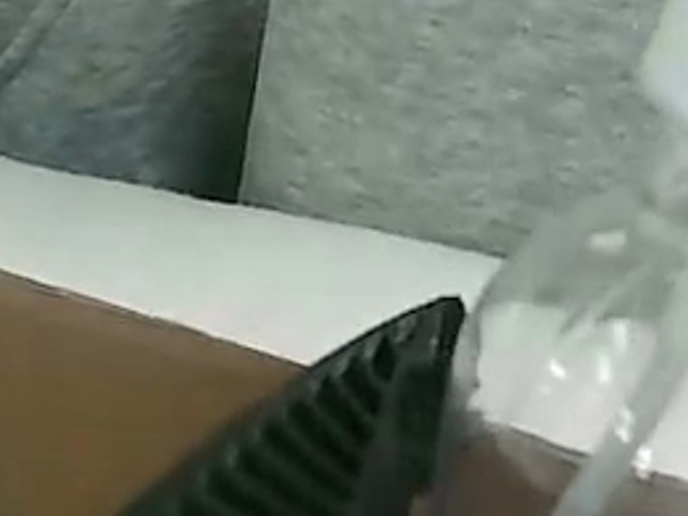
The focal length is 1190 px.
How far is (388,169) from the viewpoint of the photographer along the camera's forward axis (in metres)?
0.258

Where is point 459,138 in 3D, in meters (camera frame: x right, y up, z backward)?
(0.024, 0.025, -0.250)

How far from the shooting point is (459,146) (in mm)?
251

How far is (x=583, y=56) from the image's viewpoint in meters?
0.236

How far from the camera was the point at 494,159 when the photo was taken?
25.1 centimetres

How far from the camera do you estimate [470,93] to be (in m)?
0.244

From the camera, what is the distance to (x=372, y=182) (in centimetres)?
26.1

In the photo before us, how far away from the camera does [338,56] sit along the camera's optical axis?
24.9 centimetres

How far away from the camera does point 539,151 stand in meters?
0.249

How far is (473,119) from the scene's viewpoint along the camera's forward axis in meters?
0.247
